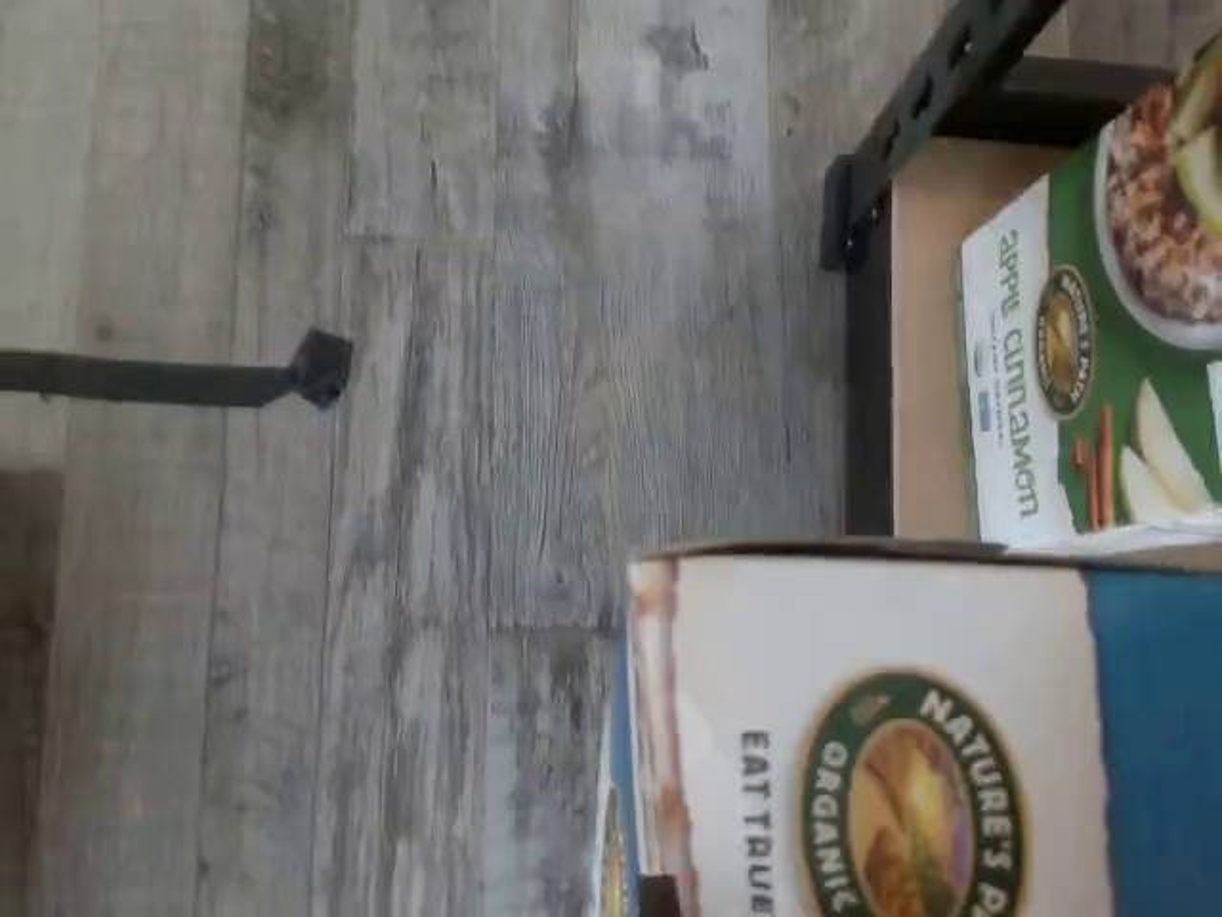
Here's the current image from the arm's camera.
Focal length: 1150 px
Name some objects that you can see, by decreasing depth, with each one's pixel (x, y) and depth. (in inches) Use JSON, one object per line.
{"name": "black metal shelf", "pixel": [319, 369], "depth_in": 20.4}
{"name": "black metal shelf", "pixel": [974, 79], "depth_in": 15.0}
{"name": "green oatmeal box", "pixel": [1091, 306], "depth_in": 14.1}

